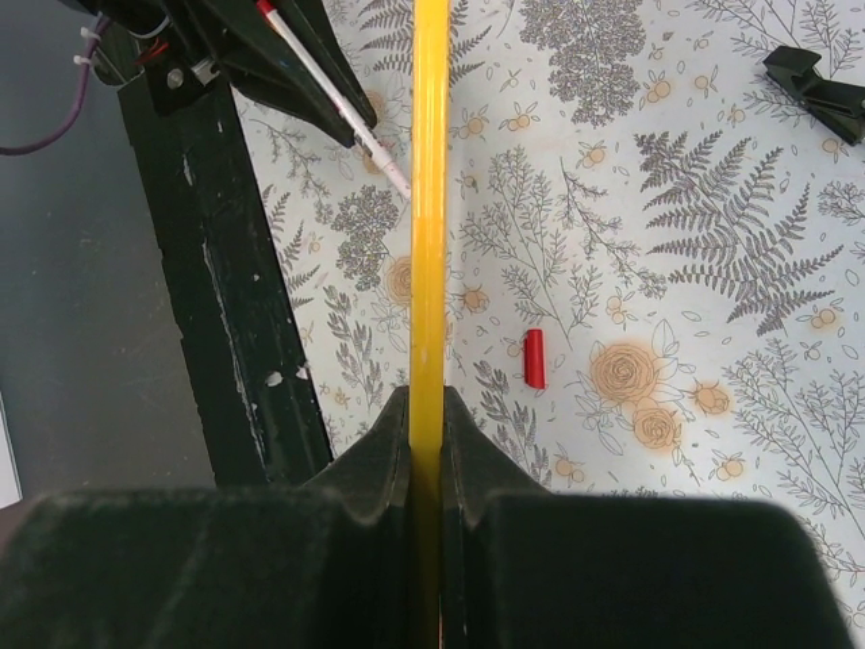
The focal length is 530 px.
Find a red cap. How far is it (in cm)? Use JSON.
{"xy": [533, 348], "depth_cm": 37.4}
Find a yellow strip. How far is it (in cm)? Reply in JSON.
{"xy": [425, 338], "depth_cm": 9.9}
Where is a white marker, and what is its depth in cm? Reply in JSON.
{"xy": [365, 138], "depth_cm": 27.9}
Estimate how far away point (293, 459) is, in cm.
44.5
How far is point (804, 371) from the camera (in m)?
0.325
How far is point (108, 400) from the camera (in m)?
0.519
